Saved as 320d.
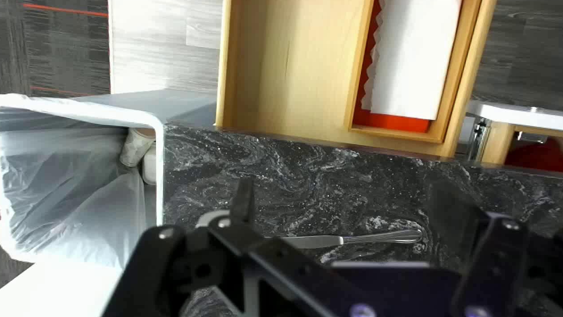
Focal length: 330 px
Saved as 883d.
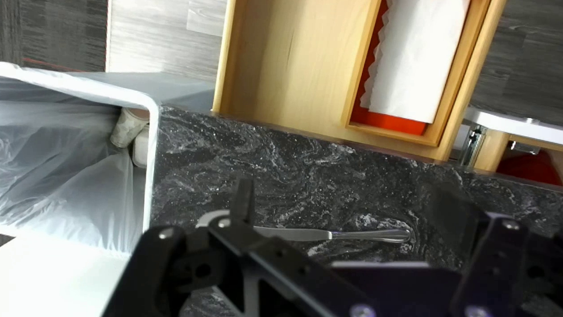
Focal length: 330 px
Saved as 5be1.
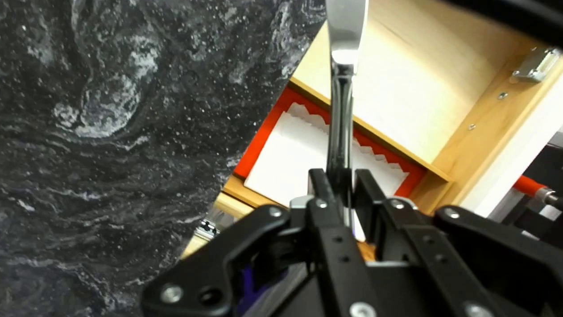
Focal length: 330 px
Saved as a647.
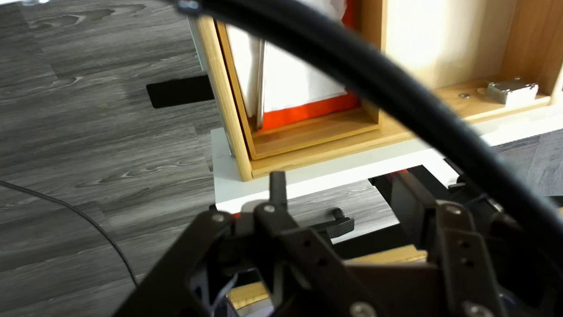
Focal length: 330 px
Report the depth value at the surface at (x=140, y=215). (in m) 1.311 m
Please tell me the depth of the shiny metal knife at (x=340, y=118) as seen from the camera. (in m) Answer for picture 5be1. 0.166 m
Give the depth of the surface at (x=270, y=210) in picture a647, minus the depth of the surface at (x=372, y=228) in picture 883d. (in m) -0.352 m
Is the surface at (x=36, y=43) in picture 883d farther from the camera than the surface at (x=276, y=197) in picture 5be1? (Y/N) Y
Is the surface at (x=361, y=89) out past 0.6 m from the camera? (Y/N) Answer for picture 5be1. N
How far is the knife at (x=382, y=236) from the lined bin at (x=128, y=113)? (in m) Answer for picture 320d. 0.532 m
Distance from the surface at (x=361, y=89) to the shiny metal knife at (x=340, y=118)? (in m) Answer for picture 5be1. 0.275 m
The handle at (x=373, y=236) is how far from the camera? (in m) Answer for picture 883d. 0.474 m
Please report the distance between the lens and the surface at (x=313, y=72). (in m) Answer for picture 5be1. 0.395 m
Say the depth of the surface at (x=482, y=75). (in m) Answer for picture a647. 0.435 m
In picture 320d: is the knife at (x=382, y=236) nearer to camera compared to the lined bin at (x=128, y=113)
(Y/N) Y
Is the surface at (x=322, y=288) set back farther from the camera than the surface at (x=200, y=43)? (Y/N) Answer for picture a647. N
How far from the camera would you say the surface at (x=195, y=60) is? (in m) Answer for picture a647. 1.036 m
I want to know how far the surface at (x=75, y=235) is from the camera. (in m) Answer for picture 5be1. 0.277 m
